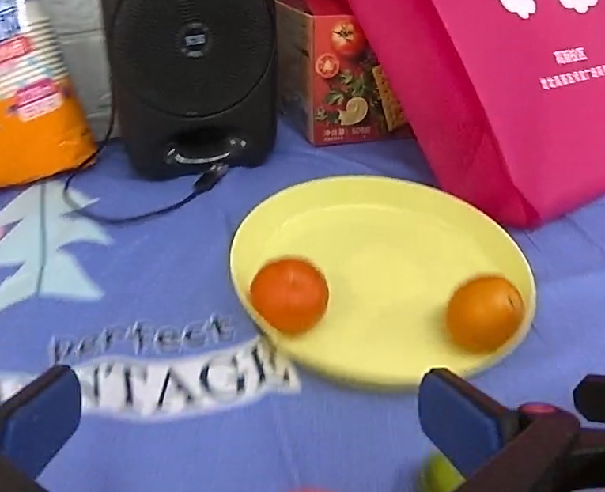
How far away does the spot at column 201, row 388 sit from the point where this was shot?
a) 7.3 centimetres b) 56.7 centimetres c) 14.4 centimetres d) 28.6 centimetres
d) 28.6 centimetres
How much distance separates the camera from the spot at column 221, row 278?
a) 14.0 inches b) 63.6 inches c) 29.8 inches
a) 14.0 inches
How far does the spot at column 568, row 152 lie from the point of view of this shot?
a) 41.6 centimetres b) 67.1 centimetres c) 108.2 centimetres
a) 41.6 centimetres
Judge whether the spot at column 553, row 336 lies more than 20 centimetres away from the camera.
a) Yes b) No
a) Yes
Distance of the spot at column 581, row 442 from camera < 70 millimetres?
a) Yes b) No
b) No
